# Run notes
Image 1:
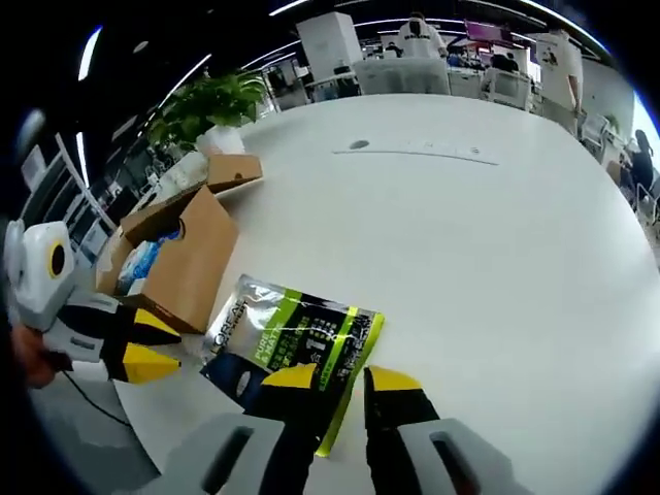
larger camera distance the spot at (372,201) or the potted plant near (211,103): The potted plant near (211,103)
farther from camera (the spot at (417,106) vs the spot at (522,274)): The spot at (417,106)
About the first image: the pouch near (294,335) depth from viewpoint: 17.0 cm
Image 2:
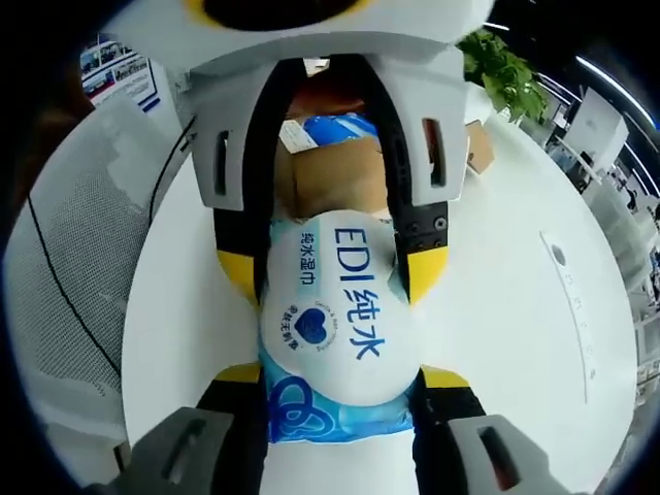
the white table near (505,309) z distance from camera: 17.3 cm
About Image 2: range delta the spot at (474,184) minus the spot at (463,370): 12.5 cm
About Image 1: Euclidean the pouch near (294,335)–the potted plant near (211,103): 63.8 cm
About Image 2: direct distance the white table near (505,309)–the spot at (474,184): 20.0 cm
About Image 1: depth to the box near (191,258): 19.1 cm
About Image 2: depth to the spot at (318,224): 12.5 cm
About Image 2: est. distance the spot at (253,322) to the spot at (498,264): 25.5 cm
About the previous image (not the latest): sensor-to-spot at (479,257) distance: 17.0 cm
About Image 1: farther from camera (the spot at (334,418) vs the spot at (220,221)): The spot at (220,221)
